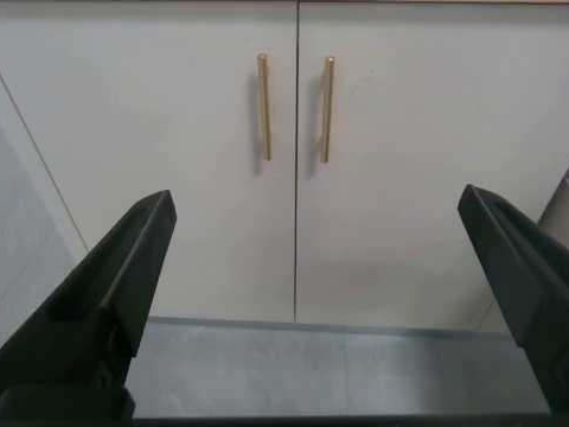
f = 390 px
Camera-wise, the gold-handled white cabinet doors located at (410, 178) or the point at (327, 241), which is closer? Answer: the gold-handled white cabinet doors located at (410, 178)
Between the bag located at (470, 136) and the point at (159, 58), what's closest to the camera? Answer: can't see any bag
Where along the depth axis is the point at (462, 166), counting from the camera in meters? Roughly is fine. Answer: 0.53 m
